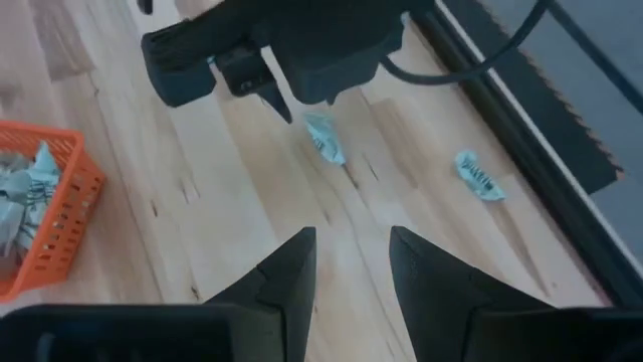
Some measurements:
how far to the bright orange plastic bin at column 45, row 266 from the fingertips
0.223 meters
